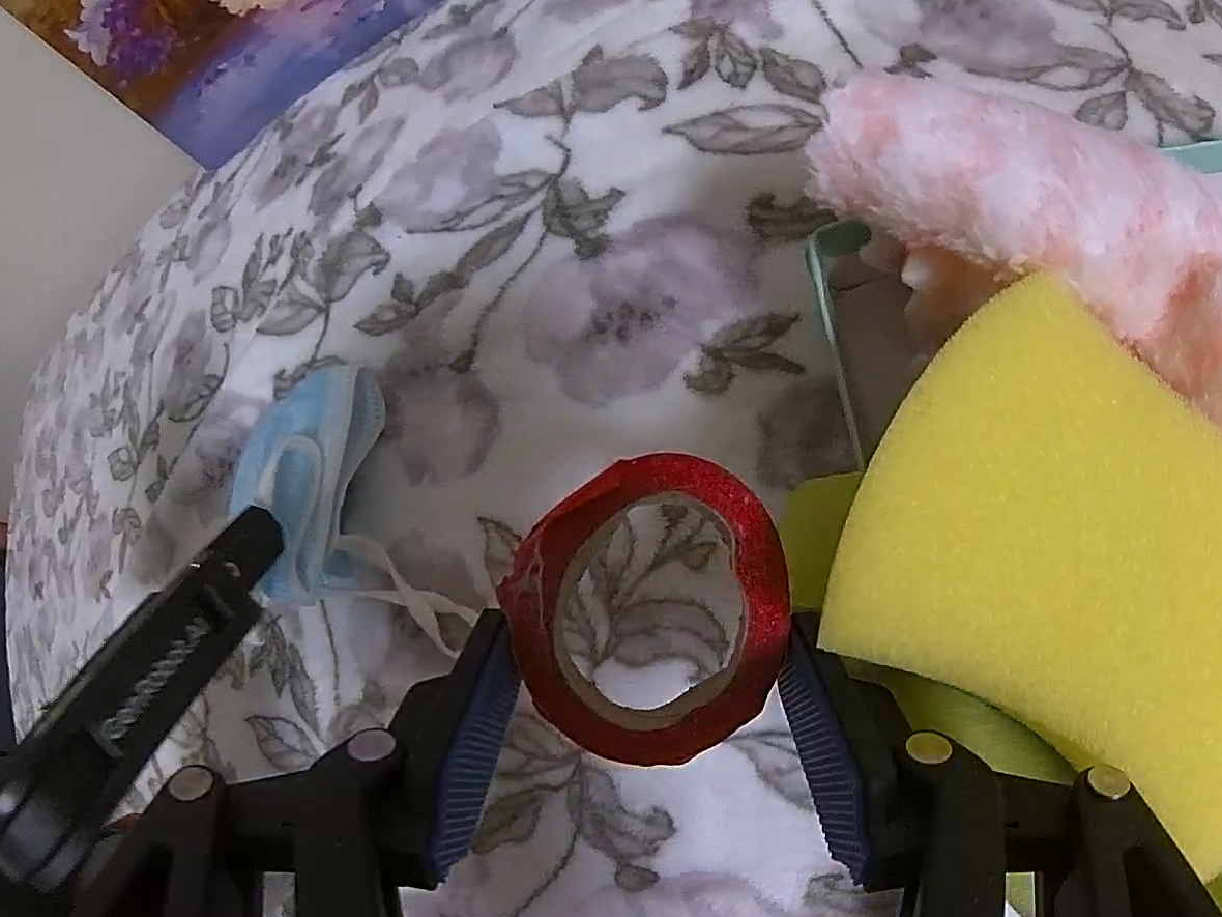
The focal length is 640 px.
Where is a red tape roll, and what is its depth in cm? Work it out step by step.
Location: (668, 734)
Edges: (532, 697), (774, 528)
Span in the image = √((774 - 532)² + (697 - 528)²) = 295 px
True span ≈ 5.4 cm
Depth = focal length · true span / span in the image = 640 · 5.4 / 295 = 11.7 cm
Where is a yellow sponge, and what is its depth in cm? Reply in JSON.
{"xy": [1058, 547], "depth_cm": 8.1}
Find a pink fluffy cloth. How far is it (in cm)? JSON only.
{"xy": [990, 192], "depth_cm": 9.2}
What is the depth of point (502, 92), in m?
0.242
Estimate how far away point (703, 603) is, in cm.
16.6
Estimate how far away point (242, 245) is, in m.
0.306
